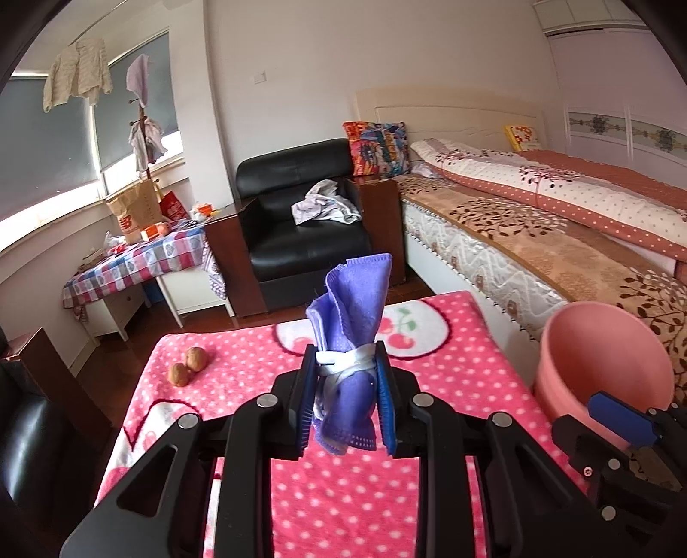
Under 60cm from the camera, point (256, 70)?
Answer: No
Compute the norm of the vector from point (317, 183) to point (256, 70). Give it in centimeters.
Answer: Straight line: 101cm.
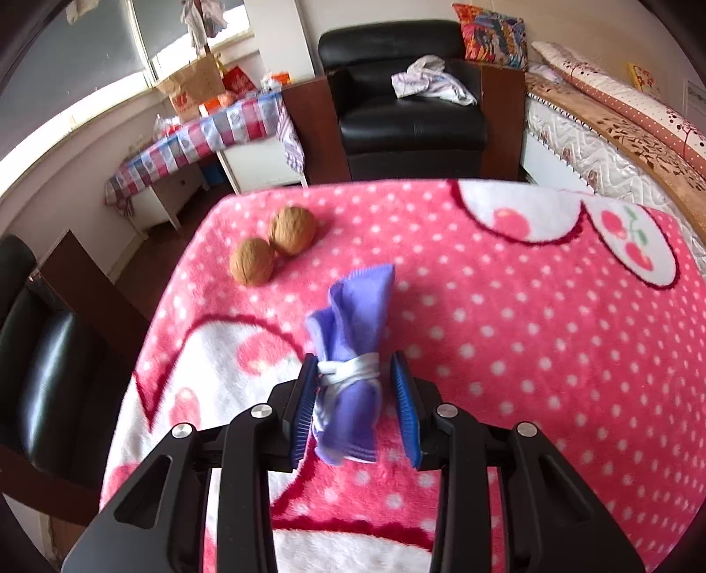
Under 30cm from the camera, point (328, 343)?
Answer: Yes
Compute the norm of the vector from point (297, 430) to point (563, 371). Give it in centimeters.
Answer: Straight line: 13cm.
